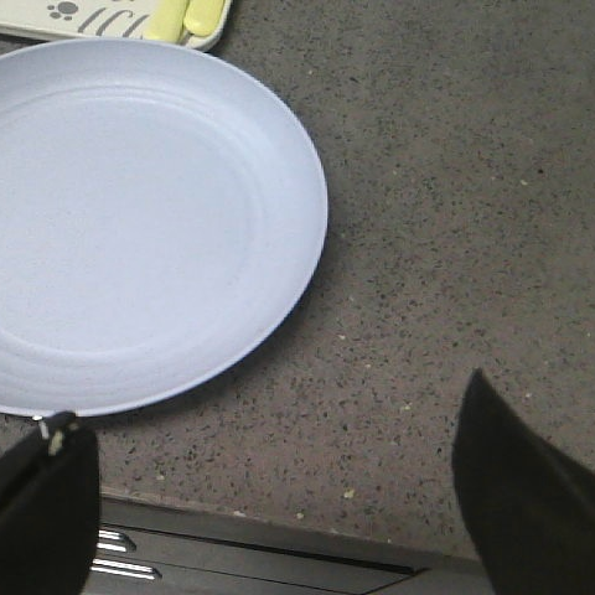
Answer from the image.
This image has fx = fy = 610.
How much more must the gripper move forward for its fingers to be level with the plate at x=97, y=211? 21.8 cm
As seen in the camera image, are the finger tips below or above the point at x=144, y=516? above
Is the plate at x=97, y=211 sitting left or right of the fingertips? left
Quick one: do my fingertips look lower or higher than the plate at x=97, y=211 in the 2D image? lower
